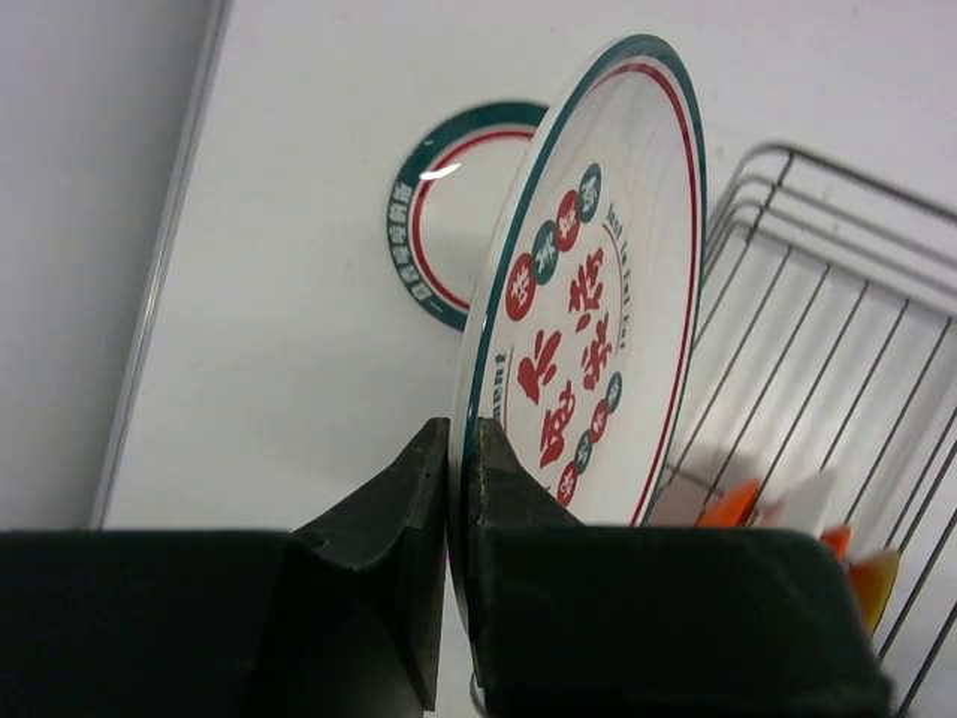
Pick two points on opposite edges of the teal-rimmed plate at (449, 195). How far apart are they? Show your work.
Physical size ≈ 17.9 cm
Edge pixels: (411, 297), (486, 103)
Apparent size = √((486 - 411)² + (297 - 103)²) = 208 px
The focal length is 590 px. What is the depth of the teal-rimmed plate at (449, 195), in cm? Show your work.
Distance = focal length · physical size / apparent size = 590 · 17.9 / 208 = 50.8 cm
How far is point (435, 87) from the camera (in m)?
0.51
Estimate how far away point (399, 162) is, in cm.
51.1
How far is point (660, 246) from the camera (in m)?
0.22
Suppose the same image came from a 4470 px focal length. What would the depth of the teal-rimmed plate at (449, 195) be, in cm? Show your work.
Distance = focal length · physical size / apparent size = 4470 · 17.9 / 208 = 384.7 cm
